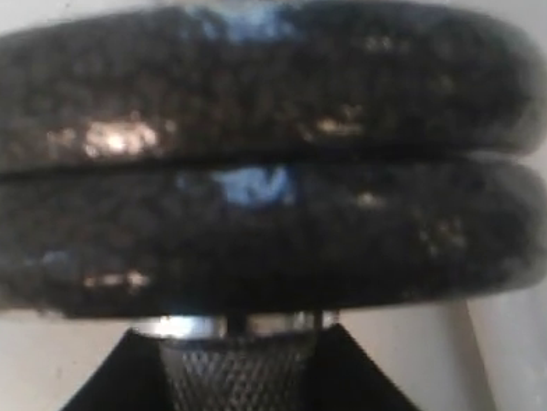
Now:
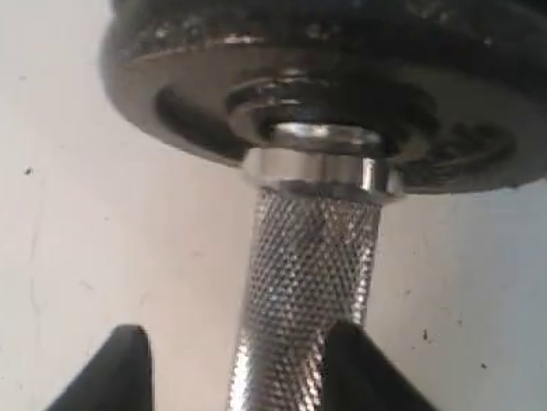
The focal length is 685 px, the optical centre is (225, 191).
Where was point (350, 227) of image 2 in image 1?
moved
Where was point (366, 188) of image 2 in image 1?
moved
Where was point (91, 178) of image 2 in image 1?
out of view
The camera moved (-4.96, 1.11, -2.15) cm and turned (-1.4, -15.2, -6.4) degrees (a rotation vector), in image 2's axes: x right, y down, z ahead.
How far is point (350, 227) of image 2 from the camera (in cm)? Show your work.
Same point in image 1: it moved, so can't triangulate
Estimated depth ≈ 12.0 cm
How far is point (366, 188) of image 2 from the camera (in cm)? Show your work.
Same point in image 1: it moved, so can't triangulate
Estimated depth ≈ 11.3 cm
